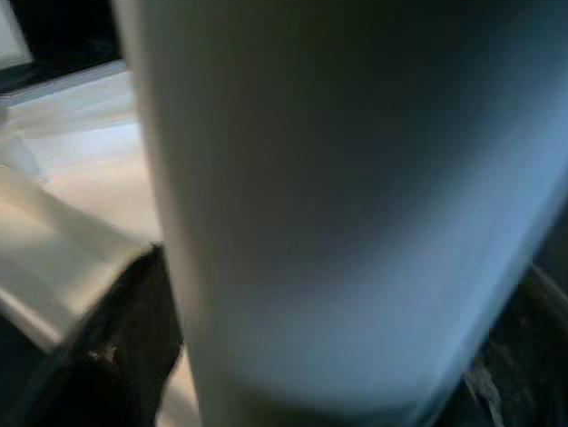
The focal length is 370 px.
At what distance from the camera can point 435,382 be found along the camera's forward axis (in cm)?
6.2

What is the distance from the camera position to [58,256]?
19.4cm

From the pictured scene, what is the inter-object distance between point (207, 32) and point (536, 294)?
0.208ft

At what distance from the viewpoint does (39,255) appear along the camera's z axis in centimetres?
19.4

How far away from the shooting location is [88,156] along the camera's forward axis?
273mm

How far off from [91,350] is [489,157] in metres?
0.06

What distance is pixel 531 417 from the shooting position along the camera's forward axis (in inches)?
2.47

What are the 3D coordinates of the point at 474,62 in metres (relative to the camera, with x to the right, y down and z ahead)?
(0.020, -0.016, 0.037)

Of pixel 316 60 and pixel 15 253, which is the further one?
pixel 15 253

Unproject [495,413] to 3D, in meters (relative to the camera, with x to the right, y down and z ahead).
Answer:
(0.039, 0.037, 0.069)

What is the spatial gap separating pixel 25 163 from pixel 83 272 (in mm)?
126

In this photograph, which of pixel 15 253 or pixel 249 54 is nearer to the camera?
pixel 249 54

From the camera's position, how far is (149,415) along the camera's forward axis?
7.1 centimetres

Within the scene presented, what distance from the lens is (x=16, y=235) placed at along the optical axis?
0.673 feet

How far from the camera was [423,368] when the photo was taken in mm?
59

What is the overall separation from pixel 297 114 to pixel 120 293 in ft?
0.15

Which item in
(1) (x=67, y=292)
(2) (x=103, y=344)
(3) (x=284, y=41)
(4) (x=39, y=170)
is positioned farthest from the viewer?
(4) (x=39, y=170)
